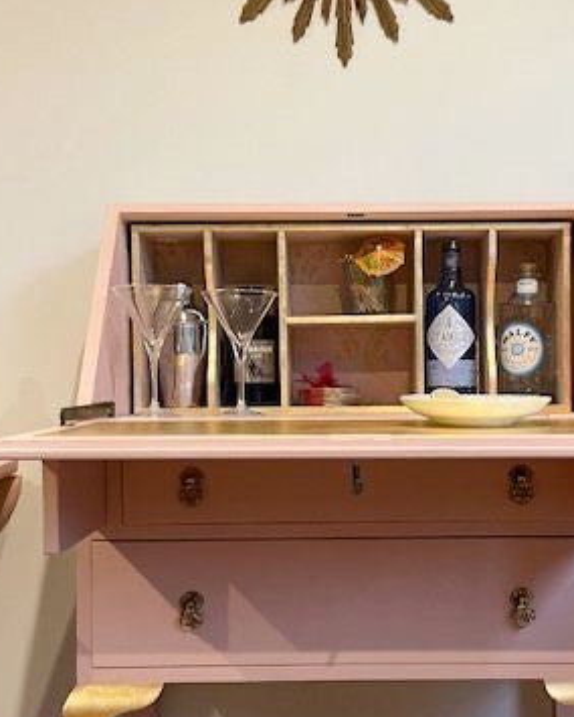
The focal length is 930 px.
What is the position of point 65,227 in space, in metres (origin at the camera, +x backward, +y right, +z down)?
(-1.84, -0.42, -0.25)

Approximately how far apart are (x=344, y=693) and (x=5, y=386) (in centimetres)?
88

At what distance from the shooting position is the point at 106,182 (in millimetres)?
1831

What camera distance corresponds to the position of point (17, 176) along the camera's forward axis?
185 cm

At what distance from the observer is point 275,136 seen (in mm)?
1808

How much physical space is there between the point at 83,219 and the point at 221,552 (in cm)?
78

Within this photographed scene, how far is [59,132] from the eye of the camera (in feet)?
6.04

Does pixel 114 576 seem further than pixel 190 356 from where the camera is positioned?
No

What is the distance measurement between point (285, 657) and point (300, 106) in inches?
40.4

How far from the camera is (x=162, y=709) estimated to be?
179cm

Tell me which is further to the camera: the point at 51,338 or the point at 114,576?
the point at 51,338

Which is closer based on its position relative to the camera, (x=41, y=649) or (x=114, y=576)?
(x=114, y=576)

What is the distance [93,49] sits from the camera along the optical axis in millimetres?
1842

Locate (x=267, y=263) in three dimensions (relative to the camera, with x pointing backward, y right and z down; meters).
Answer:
(-1.76, -0.03, -0.18)

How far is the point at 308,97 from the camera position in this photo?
1.81 m

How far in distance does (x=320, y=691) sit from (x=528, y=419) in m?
0.72

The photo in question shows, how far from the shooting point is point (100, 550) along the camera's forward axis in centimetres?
138

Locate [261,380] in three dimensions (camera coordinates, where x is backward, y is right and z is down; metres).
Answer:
(-1.67, -0.04, 0.04)

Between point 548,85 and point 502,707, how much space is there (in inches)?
47.3

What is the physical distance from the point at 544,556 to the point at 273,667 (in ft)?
1.41

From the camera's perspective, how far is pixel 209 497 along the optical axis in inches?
54.5
